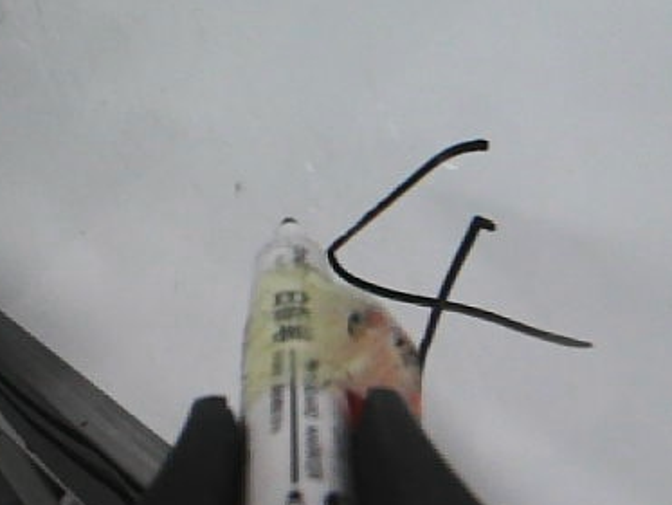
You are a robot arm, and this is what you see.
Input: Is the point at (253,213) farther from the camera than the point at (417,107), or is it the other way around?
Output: The point at (253,213).
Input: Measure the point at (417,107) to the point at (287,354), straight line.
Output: 16.8 centimeters.
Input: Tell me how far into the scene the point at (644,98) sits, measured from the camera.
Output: 22.6 centimeters.
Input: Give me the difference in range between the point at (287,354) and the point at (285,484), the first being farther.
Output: 2.0 centimeters.
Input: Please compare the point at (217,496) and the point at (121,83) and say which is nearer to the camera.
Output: The point at (217,496).
